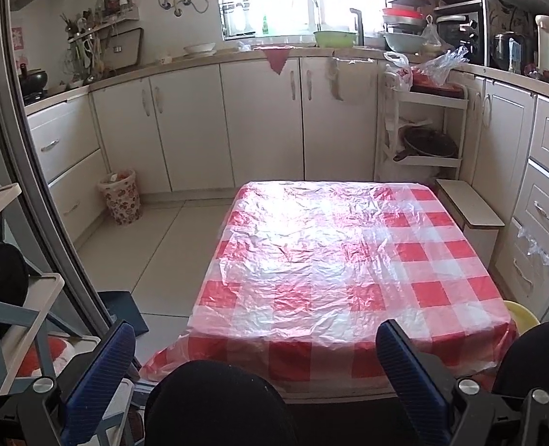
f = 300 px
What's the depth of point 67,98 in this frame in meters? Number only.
1.1
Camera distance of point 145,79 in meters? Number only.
1.3
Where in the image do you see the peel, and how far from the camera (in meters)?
Not in view
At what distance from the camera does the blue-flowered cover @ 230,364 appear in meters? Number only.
Not in frame
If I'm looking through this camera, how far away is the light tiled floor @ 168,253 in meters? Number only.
1.3
